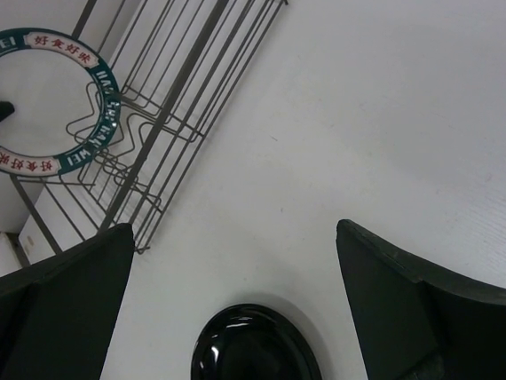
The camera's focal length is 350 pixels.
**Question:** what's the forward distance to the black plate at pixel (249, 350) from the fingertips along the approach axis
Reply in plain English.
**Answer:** Depth-wise, along the approach, the black plate at pixel (249, 350) lies in front of the fingers by 0.6 in.

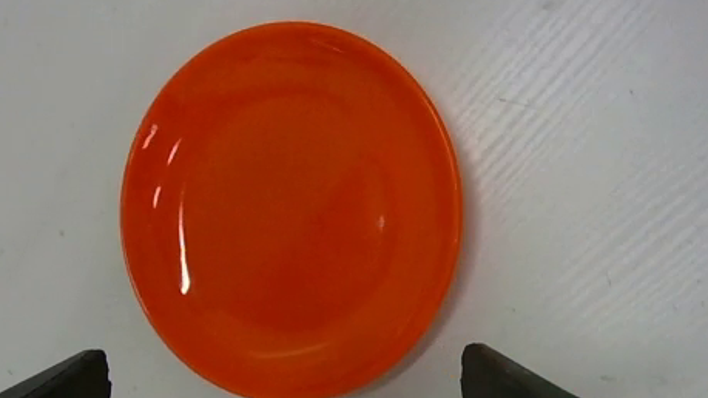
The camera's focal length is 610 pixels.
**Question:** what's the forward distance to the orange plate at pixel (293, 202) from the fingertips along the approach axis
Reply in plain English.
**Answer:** Depth-wise, along the approach, the orange plate at pixel (293, 202) lies in front of the fingers by 4.1 in.

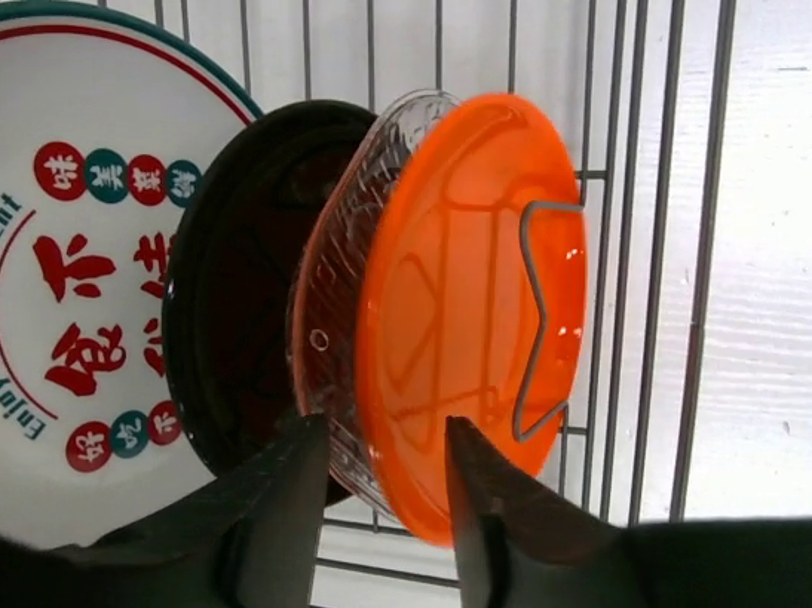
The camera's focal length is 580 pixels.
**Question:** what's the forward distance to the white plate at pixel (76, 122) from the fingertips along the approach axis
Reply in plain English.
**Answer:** Depth-wise, along the approach, the white plate at pixel (76, 122) lies in front of the fingers by 3.8 in.

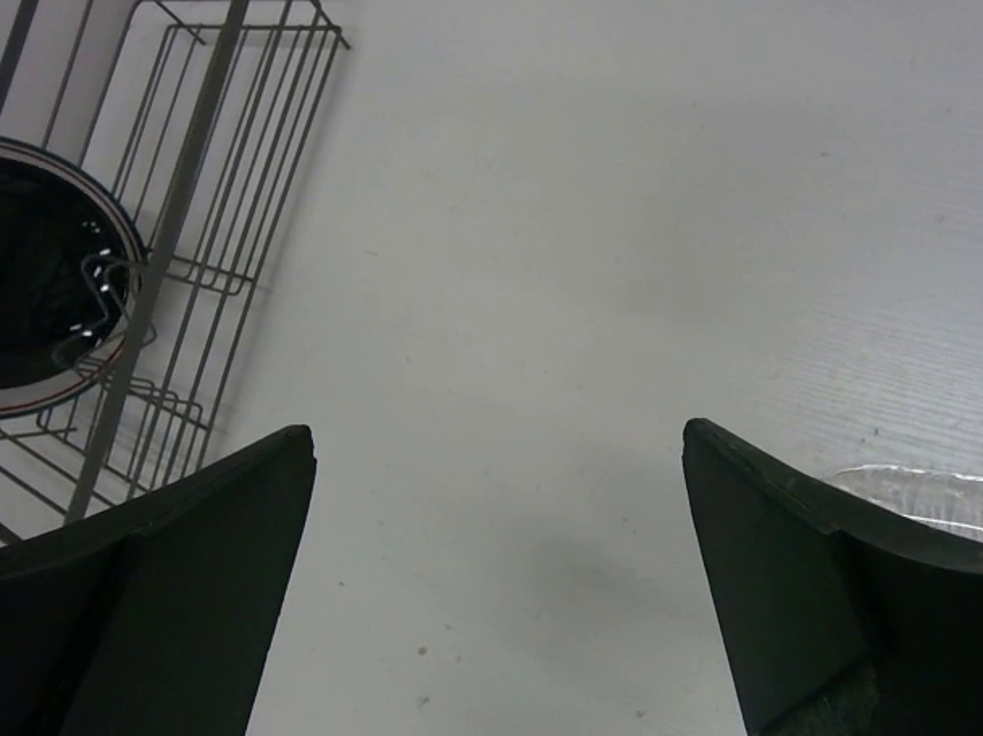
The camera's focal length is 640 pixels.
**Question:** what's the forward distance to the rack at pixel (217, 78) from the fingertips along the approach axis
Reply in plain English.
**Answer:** Depth-wise, along the approach, the rack at pixel (217, 78) lies in front of the fingers by 11.0 in.

